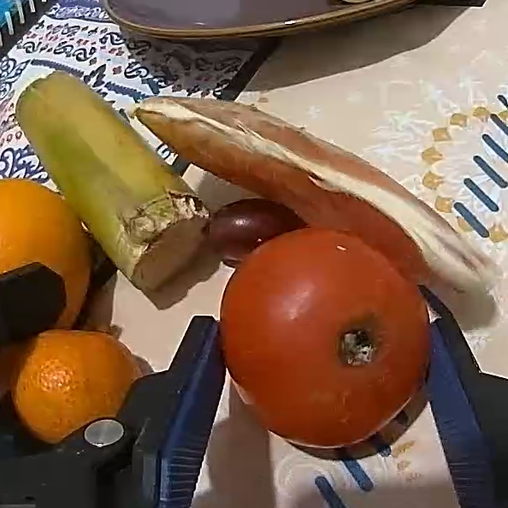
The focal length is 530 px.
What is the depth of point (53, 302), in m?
0.127
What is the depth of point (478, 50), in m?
0.194
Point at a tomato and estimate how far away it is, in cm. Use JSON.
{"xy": [327, 349], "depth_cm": 10.0}
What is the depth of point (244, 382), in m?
0.107
